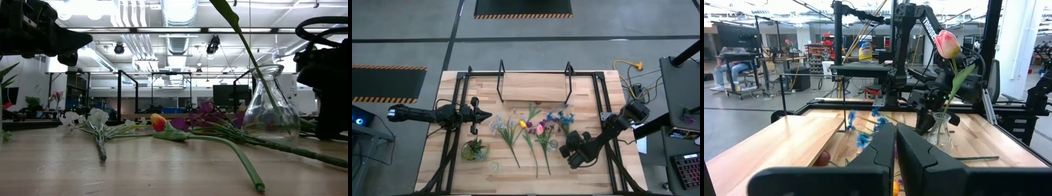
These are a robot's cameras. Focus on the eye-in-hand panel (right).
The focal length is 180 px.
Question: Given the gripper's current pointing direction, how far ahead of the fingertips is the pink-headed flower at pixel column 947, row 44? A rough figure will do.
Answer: 15 inches

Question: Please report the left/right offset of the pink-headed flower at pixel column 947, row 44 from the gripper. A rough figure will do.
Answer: right: 7 inches

